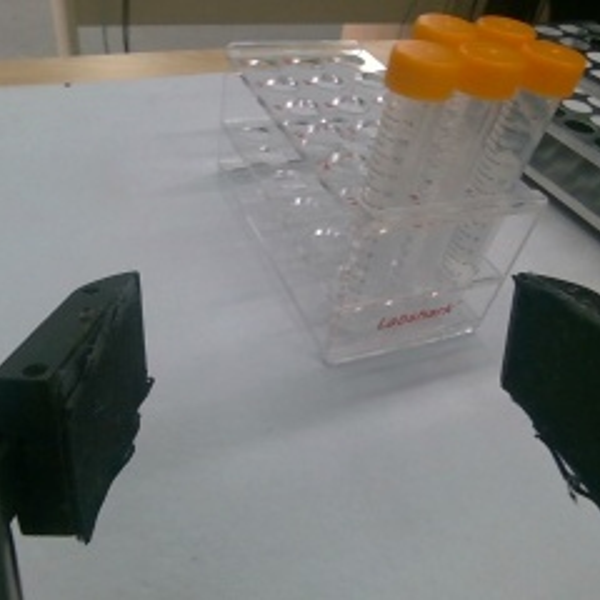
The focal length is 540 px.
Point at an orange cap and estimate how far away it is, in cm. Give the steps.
Pixel: (423, 63)
Endpoints: (391, 60), (453, 81)
Span in pixels = √((453 − 391)² + (81 − 60)²) = 65 px
True span ≈ 2.0 cm
Distance = focal length × true span / span in pixels = 540 × 2.0 / 65 = 16.6 cm
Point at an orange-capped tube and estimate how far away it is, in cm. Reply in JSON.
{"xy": [441, 28], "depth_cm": 17.4}
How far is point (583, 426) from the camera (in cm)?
8.2
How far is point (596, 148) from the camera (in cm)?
30.2
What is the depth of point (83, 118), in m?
0.35
